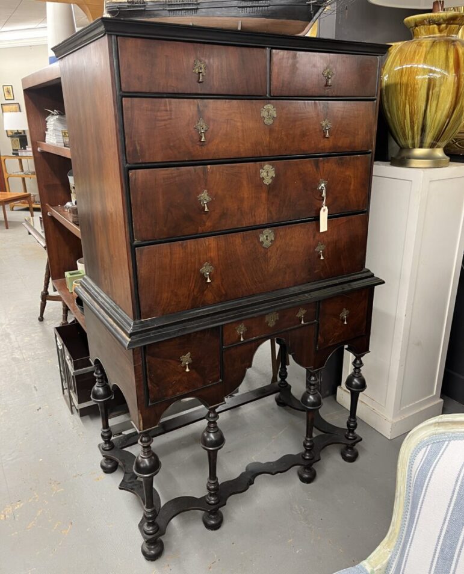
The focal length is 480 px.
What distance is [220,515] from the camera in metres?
1.73

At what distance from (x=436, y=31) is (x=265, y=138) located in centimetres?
85

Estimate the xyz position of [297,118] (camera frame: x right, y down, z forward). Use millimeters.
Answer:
(200, -513, 1470)

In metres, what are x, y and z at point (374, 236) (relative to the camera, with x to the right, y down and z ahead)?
(0.60, -0.21, 2.04)

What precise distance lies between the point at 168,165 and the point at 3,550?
1418mm

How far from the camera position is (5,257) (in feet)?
16.6

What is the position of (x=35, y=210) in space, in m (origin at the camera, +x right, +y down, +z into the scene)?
(-3.15, -1.22, 7.73)

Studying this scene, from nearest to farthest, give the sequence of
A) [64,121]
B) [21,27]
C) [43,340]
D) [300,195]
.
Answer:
1. [300,195]
2. [64,121]
3. [43,340]
4. [21,27]

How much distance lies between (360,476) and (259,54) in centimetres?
161

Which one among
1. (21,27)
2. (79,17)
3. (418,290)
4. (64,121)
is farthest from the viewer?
(21,27)

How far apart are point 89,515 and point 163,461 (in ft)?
1.25

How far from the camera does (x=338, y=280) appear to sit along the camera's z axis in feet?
5.65

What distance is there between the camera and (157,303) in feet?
4.48

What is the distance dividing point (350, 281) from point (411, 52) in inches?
33.1

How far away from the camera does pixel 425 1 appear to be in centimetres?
168

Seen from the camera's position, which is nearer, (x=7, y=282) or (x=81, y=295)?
(x=81, y=295)

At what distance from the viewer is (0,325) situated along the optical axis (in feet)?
11.3

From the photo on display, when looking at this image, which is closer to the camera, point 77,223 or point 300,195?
point 300,195

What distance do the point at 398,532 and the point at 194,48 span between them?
1.22m

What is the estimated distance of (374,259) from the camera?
206cm

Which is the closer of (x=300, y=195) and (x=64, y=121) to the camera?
(x=300, y=195)

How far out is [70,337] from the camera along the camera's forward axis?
8.11 feet

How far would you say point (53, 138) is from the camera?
2.51 meters
